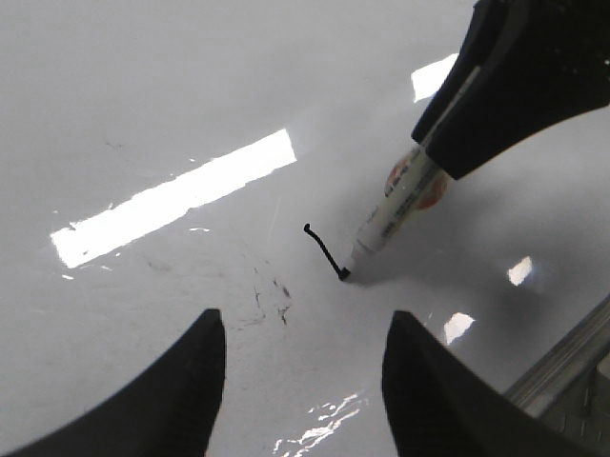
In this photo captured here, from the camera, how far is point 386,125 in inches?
12.42

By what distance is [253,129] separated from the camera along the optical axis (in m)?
0.284

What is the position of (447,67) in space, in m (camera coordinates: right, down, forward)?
(0.108, -0.108, 0.359)

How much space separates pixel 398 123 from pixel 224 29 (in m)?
0.133

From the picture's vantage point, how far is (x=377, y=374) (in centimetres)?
23.8

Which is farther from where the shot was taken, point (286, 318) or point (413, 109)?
point (413, 109)

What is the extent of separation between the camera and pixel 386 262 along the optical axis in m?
0.269

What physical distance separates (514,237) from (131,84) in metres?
0.253

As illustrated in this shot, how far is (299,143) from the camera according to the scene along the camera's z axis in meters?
0.289

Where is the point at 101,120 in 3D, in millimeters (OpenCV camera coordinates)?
(-112, -49, 259)

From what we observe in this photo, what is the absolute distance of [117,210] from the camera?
9.41 inches

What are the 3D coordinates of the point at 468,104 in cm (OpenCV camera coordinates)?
(6.9, -4.4, 19.9)

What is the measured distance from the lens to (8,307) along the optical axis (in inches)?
8.16

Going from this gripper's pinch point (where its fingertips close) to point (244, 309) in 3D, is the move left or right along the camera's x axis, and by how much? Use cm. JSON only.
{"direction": "left", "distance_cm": 3.0}

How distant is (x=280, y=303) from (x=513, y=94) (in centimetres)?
14.4

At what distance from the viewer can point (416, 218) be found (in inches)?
11.34

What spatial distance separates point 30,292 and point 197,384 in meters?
0.161

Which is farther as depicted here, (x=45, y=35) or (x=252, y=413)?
(x=45, y=35)

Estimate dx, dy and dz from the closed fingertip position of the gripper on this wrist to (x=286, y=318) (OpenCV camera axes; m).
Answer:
(-0.009, 0.022, 0.121)

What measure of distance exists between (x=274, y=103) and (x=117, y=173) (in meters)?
0.105

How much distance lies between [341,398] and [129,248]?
0.415 ft

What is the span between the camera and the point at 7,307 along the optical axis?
0.679 feet

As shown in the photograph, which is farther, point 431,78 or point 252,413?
point 431,78

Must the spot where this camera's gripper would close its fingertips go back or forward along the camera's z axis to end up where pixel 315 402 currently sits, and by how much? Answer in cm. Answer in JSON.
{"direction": "forward", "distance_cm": 10.8}

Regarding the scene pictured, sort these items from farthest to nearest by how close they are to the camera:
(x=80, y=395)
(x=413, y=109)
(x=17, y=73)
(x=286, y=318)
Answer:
(x=413, y=109) > (x=17, y=73) > (x=286, y=318) > (x=80, y=395)

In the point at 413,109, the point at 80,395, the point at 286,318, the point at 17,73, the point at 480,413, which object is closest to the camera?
the point at 480,413

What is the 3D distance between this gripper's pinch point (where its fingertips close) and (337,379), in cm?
12.7
